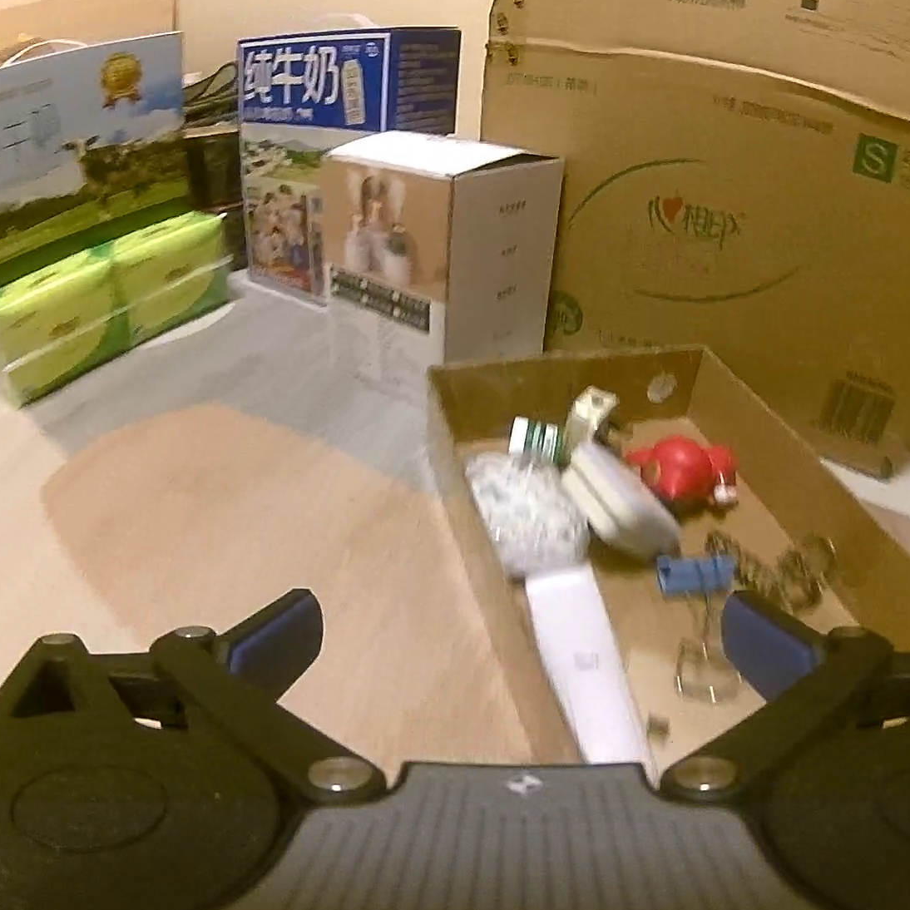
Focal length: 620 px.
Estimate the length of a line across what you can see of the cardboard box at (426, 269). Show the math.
True size ~ 17.4 cm
Edge pixels: (329, 258), (549, 283)
Size in pixels = sqrt((549 - 329)**2 + (283 - 258)**2) = 221 px
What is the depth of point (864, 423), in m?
0.422
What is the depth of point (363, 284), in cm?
43.7
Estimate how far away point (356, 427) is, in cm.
43.7
